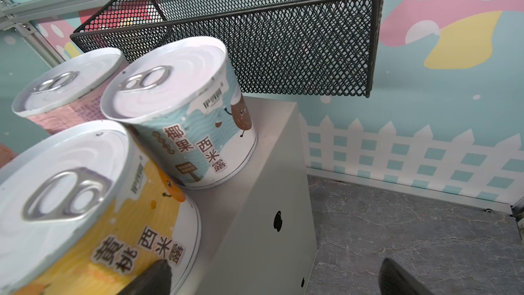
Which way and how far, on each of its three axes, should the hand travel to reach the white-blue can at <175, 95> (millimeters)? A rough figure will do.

48 millimetres left, 63 millimetres up, 47 millimetres forward

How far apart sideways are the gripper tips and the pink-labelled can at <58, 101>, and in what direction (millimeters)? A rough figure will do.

132 millimetres left

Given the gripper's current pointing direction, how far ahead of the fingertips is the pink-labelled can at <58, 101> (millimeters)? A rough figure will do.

about 72 millimetres

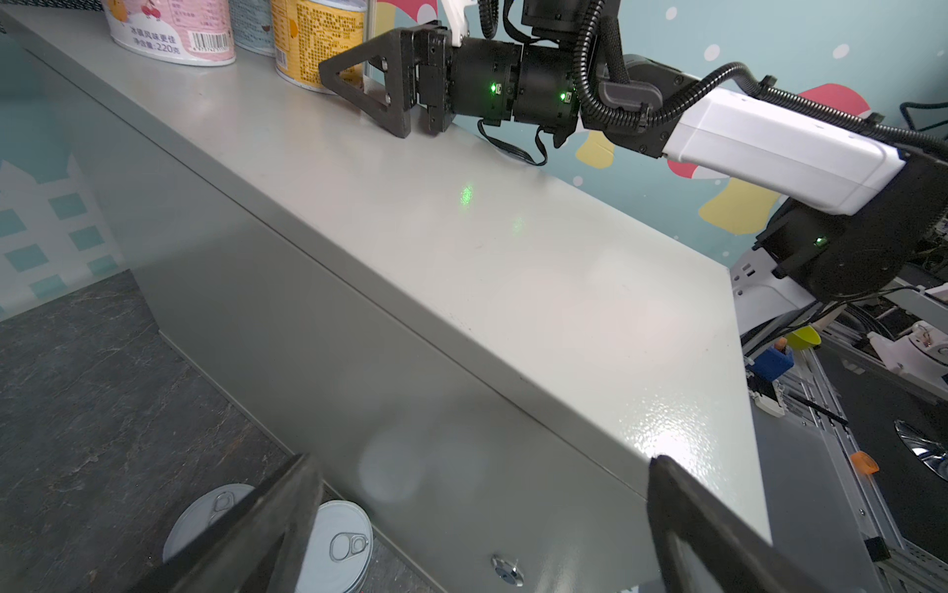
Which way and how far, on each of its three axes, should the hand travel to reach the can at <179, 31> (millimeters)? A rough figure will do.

212 millimetres left, 133 millimetres up, 229 millimetres forward

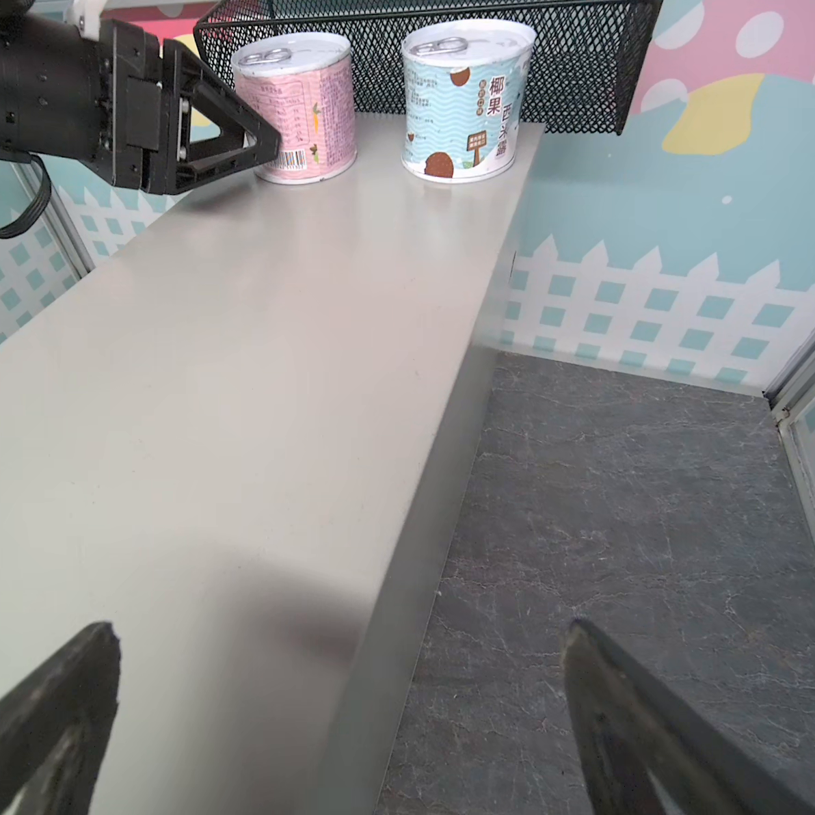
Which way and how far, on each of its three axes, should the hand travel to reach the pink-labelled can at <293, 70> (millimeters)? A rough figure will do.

23 millimetres left, 124 millimetres up, 254 millimetres forward

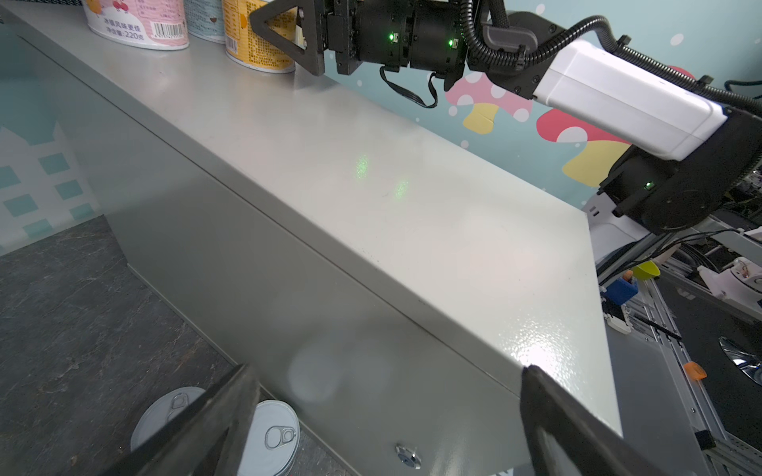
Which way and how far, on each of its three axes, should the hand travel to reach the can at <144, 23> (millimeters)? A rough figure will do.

212 millimetres left, 134 millimetres up, 229 millimetres forward

